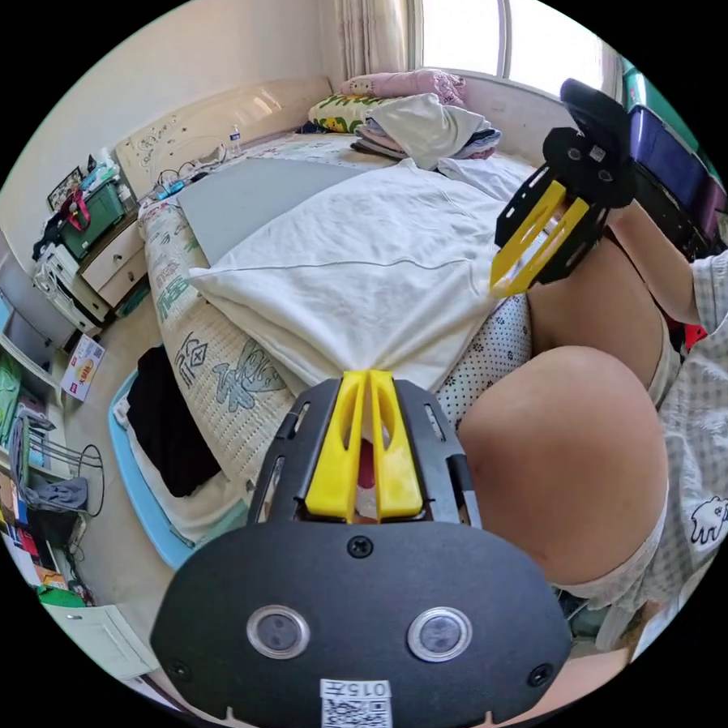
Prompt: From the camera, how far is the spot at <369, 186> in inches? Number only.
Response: 14.3

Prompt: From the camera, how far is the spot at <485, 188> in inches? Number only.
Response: 16.1

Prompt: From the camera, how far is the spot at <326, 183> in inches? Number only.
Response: 18.1

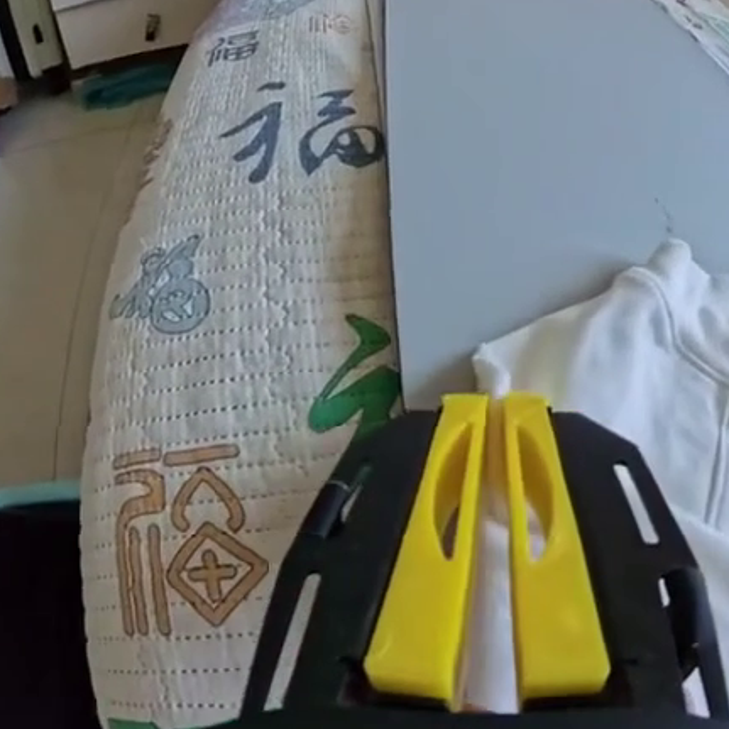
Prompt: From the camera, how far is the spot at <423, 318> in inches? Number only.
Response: 8.9

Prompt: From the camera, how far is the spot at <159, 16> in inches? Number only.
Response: 37.3

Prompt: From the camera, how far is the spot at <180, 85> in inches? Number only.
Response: 15.4

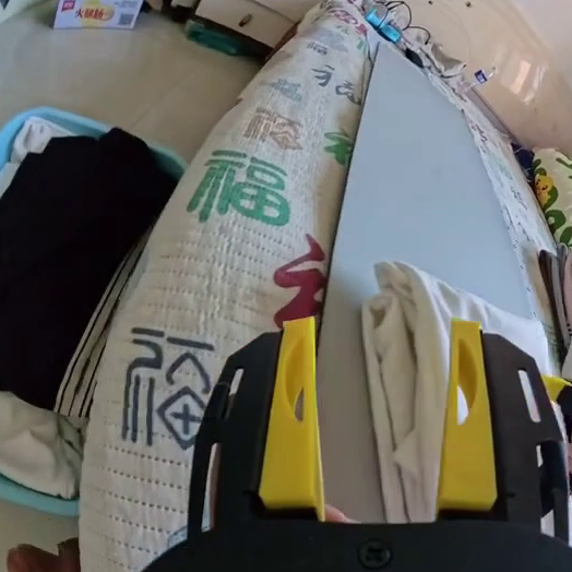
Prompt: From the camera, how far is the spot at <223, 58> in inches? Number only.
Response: 49.1

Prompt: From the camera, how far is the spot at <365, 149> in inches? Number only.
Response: 16.3

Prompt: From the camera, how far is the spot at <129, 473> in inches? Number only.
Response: 6.3

